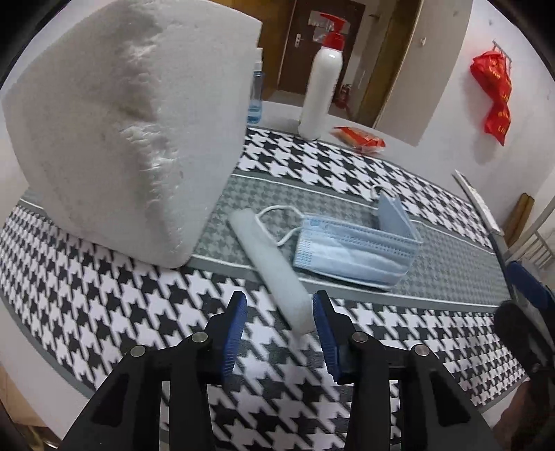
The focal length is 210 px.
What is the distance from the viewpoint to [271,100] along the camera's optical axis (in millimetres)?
2542

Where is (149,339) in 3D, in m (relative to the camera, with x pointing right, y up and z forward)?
(-0.084, -0.063, 0.109)

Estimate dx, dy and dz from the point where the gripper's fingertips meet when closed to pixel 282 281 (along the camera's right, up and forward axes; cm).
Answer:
(0.3, 0.8, 1.3)

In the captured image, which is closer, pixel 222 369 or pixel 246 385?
pixel 222 369

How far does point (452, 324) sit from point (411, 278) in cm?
7.0

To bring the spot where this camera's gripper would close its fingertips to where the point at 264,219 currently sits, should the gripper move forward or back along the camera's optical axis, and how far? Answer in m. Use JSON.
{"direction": "forward", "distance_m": 0.054}

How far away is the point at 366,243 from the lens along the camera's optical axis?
0.149m

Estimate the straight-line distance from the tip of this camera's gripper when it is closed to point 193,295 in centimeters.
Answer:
5.8

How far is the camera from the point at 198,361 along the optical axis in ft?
0.221

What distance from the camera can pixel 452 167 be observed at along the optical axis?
1034 mm

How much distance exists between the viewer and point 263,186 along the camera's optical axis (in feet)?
0.693

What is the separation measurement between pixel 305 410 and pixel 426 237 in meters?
0.223

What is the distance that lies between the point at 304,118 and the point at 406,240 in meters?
0.223

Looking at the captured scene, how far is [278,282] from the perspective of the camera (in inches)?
5.65

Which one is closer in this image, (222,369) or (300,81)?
(222,369)

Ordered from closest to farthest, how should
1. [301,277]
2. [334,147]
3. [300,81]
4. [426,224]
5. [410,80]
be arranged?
[301,277] → [426,224] → [334,147] → [410,80] → [300,81]

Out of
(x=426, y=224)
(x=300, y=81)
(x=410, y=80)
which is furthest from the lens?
(x=300, y=81)

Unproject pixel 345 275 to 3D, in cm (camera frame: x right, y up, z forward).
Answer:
(5.0, -2.5, 15.5)

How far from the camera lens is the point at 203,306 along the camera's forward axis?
131mm

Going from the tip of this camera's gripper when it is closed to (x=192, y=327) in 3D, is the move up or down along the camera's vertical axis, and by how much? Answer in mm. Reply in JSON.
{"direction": "down", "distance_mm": 20}

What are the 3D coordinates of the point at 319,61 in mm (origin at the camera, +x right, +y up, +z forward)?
(51, 230, 198)

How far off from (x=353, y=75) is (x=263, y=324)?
3.892 m

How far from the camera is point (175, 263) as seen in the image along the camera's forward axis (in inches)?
5.26

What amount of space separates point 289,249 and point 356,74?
12.168ft

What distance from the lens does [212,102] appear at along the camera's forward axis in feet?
0.341

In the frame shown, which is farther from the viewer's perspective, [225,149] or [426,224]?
[426,224]

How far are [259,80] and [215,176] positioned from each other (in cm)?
21.9
